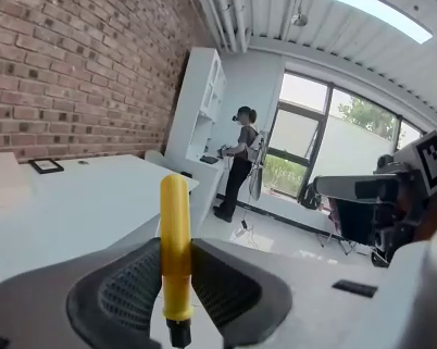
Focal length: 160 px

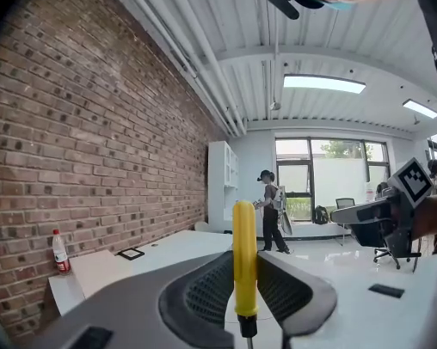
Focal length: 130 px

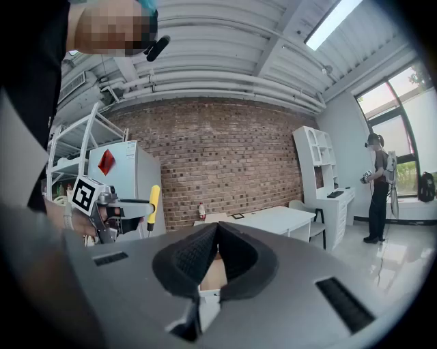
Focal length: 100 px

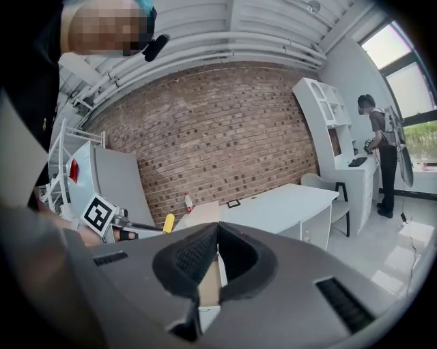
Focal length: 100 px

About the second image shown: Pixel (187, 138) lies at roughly 159.6 centimeters from the camera.
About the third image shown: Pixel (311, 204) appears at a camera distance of 124.9 centimeters.
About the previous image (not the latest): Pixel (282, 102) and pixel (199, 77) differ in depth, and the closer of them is pixel (199, 77).
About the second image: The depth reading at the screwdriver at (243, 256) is 9.0 centimeters.
